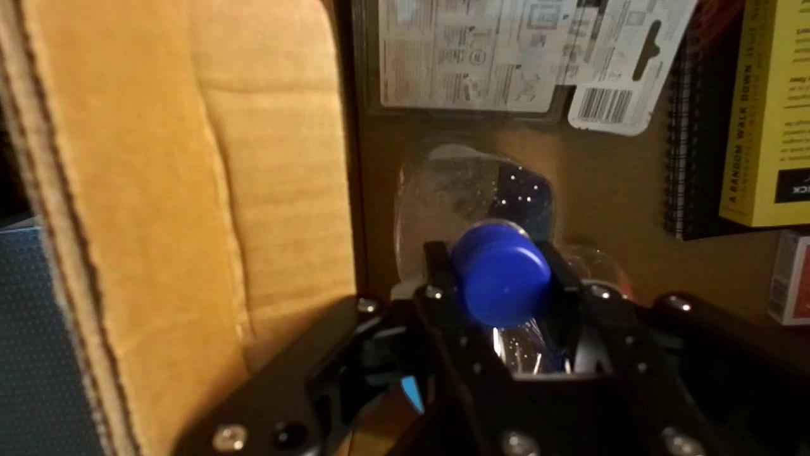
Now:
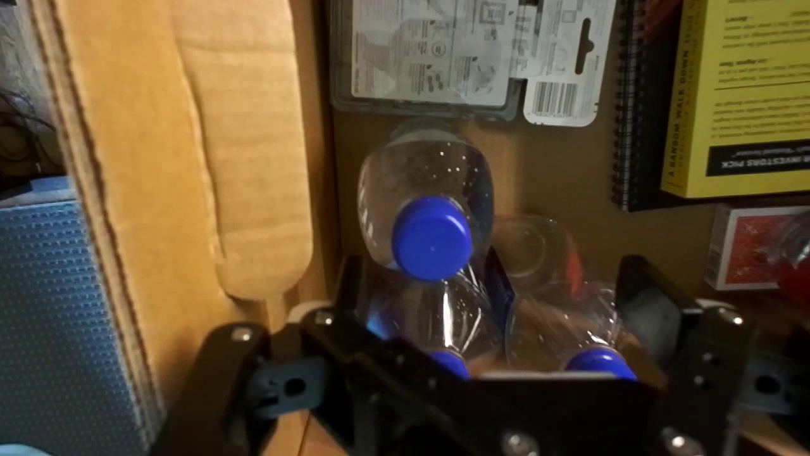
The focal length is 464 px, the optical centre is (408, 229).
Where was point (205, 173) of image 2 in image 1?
[233, 239]
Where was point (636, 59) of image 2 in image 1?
[691, 75]
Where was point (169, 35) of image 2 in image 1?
[188, 78]
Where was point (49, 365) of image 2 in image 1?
[67, 384]
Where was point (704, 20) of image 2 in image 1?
[775, 31]
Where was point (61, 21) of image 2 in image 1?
[43, 79]
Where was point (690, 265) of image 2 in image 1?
[751, 297]
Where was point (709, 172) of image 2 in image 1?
[777, 198]
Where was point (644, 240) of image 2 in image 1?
[700, 271]
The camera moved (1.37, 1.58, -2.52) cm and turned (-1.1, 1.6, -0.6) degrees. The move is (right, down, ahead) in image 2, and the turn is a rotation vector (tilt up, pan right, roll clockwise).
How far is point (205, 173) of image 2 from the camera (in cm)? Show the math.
Match in image 1: (233, 239)
Lens distortion: small
Without the rotation = (233, 239) rotated by (1.1, -1.6, 0.6) degrees = (218, 228)
Disparity in y = 228 - 173 = 55 px
Pixels from centre = 228 - 229 = -1 px
Depth = (focal length · move down - pixels from centre · move ahead) / disparity = (464 · 1.58 - (-1) · (-2.52)) / 55 = (733.12 - 2.52) / 55 = 730.6 / 55 = 13.3 cm
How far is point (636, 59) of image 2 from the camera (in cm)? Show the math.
Match in image 1: (691, 75)
Lens distortion: small
Without the rotation = (691, 75) rotated by (1.1, -1.6, 0.6) degrees = (677, 71)
Disparity in x = 677 - 636 = 41 px
Pixels from centre = 677 - 408 = 269 px
Depth = (focal length · move right - pixels from centre · move ahead) / disparity = (464 · 1.37 - 269 · (-2.52)) / 41 = (635.68 - (-677.88)) / 41 = 1313.56 / 41 = 32.0 cm
